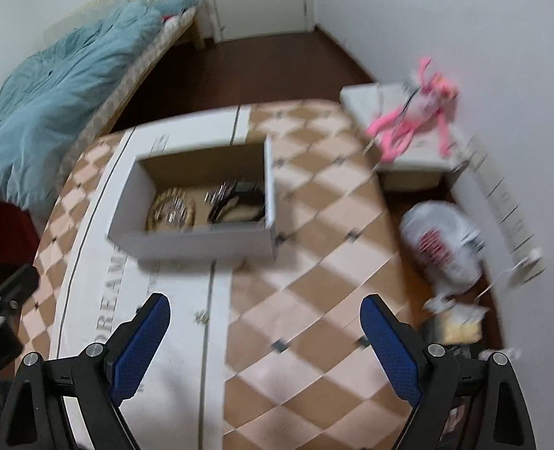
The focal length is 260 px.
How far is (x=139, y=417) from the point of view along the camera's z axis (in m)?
0.187

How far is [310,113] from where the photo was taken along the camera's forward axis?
1.363 feet

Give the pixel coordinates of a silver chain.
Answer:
[221, 195]

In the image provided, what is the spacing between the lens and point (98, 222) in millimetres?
329

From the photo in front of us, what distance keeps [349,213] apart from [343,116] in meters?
0.204

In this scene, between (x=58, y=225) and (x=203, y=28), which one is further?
(x=203, y=28)

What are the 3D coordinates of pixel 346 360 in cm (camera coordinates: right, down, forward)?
(6.9, 13.2, 21.7)

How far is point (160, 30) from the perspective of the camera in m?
0.959

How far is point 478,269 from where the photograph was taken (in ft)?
1.899

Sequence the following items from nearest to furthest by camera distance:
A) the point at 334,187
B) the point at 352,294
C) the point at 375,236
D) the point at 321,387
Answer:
1. the point at 321,387
2. the point at 352,294
3. the point at 375,236
4. the point at 334,187

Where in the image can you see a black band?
(239, 209)

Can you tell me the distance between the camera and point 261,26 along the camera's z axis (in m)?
1.833

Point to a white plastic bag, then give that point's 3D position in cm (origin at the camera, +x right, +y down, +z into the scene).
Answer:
(442, 243), at (41.8, 4.6, 54.5)

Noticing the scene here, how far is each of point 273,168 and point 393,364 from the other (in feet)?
1.014

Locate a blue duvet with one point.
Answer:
[43, 97]

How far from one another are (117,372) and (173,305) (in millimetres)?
215

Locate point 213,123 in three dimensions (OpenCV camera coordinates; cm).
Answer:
(-11.3, -18.2, 42.3)

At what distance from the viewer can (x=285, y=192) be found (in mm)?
328

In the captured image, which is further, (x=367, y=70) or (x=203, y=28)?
(x=203, y=28)

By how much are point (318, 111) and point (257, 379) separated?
41.3 centimetres

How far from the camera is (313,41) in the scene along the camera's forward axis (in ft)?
5.760

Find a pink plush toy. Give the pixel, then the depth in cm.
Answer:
(419, 110), 67.3 cm

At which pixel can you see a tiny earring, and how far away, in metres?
(200, 317), 0.250 metres
